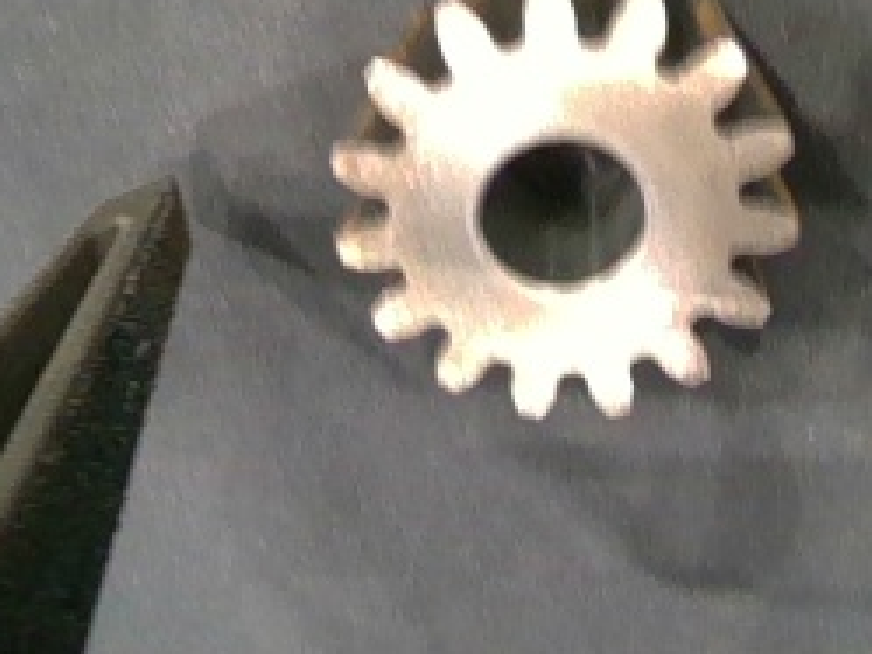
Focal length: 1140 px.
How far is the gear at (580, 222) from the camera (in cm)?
10.7
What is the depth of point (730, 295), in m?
0.107
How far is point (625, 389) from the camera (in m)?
0.110
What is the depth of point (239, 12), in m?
0.121
